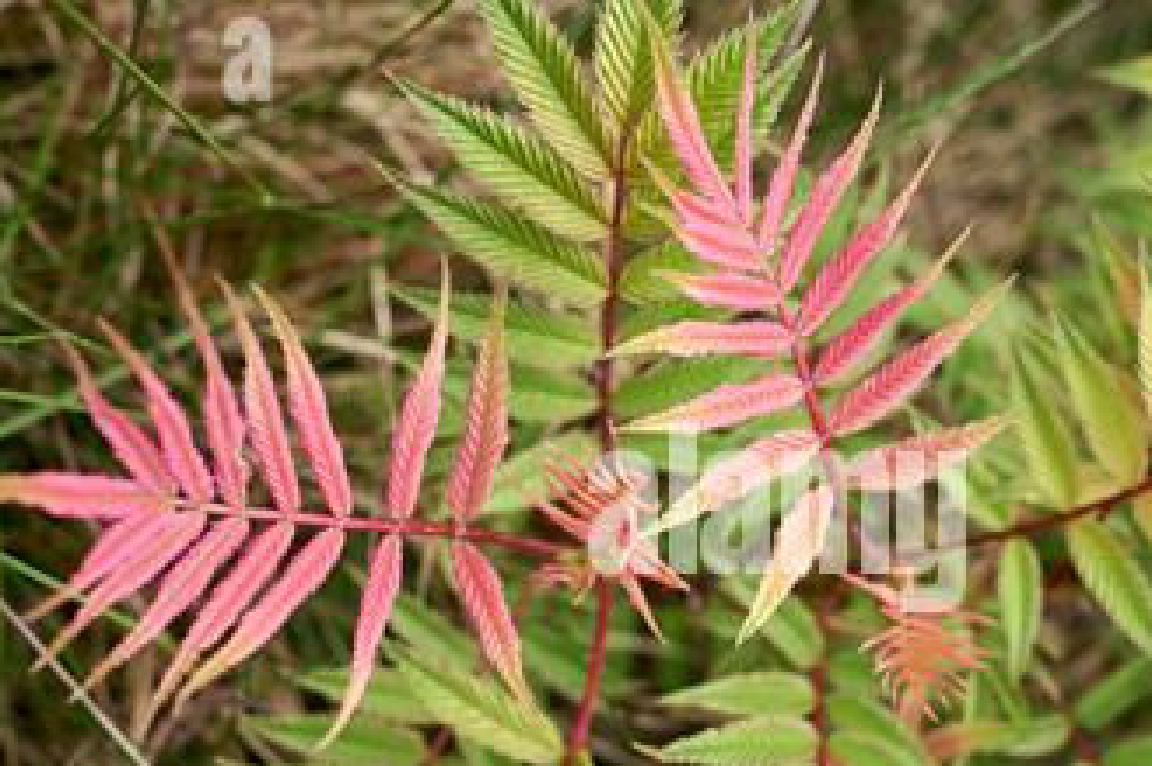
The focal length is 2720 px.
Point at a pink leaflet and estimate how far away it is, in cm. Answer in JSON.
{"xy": [215, 393], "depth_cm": 53.8}
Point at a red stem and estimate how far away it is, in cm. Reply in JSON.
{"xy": [597, 634], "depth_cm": 60.8}
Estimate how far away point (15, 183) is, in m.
0.743
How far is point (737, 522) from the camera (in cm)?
65.6
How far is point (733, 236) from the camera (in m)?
0.536
